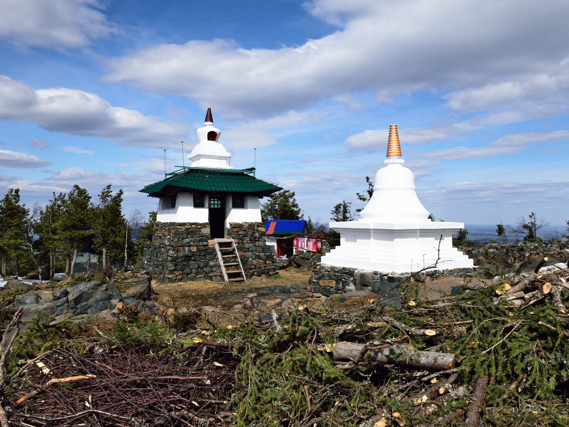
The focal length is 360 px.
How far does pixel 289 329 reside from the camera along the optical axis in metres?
3.94

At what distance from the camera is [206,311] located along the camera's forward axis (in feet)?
25.2

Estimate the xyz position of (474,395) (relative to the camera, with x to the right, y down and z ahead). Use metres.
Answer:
(1.71, 1.64, 3.22)

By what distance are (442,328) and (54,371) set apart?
425 cm

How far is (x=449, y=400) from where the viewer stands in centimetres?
322

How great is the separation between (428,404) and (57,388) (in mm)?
3650

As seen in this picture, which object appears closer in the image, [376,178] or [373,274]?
[373,274]

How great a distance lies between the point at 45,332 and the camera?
503cm

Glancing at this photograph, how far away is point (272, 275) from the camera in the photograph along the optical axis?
713 inches

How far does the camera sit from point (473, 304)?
417 cm

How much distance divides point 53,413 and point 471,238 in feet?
84.7

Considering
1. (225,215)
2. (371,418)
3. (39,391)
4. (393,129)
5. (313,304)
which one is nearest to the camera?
(371,418)

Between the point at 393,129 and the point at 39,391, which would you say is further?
the point at 393,129

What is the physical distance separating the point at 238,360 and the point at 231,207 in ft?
46.1

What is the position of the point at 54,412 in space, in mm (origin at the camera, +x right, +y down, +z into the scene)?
(-2124, 1835, 3432)

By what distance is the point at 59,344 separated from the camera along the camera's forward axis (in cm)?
476

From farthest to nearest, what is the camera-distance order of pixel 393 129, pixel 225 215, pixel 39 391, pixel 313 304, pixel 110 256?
pixel 110 256, pixel 225 215, pixel 393 129, pixel 313 304, pixel 39 391

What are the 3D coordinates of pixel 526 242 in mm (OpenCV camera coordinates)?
(11092, 1310, 16302)

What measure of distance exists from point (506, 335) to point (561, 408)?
2.22 ft

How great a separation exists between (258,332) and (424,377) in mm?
1813

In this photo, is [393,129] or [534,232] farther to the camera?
[534,232]

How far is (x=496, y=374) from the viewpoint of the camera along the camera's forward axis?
3327 mm

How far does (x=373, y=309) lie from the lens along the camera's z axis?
14.4 ft
